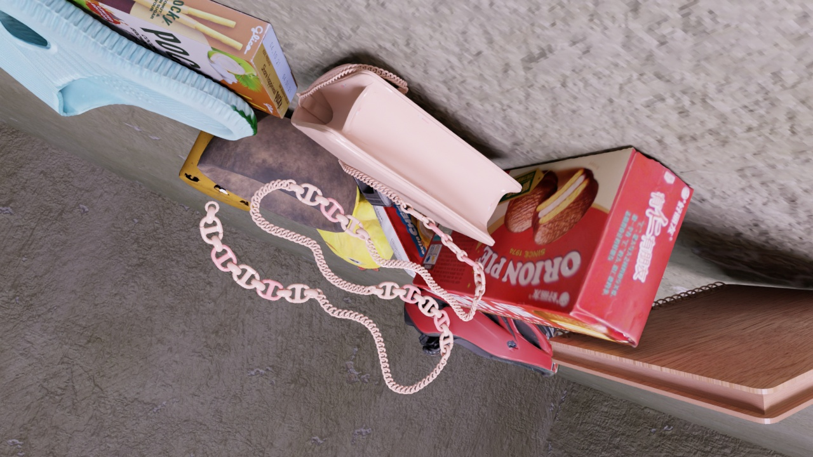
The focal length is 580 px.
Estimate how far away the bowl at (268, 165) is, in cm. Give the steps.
Endpoints: (211, 139), (352, 214)
Real size ≈ 16.3 cm
Size in pixels = √((352 − 211)² + (214 − 139)²) = 160 px
Distance from the camera = focal length × real size ÷ size in pixels = 580 × 16.3 ÷ 160 = 59.1 cm
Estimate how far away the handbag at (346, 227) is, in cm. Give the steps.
Endpoints: (209, 201), (430, 384)
Real size ≈ 20.8 cm
Size in pixels = √((430 − 209)² + (384 − 201)²) = 287 px
Distance from the camera = focal length × real size ÷ size in pixels = 580 × 20.8 ÷ 287 = 42.0 cm
